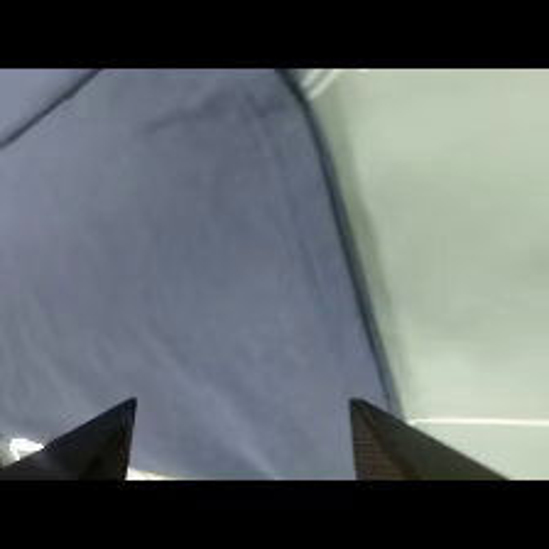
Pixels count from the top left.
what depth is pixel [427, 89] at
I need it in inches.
roughly 6.5 in
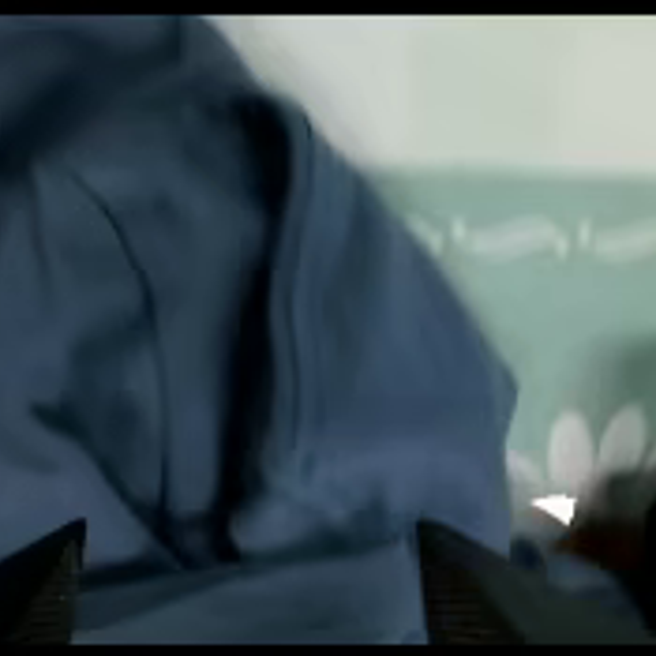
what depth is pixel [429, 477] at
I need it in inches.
roughly 10.6 in
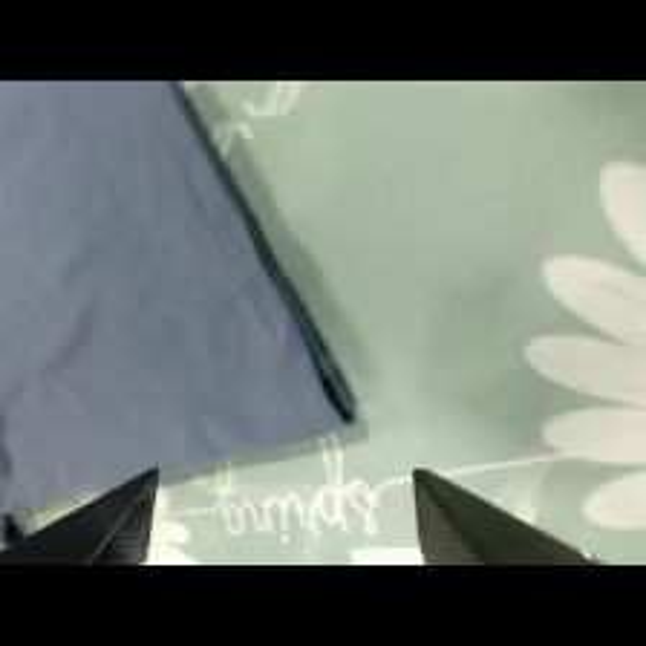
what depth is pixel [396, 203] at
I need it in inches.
roughly 7.0 in
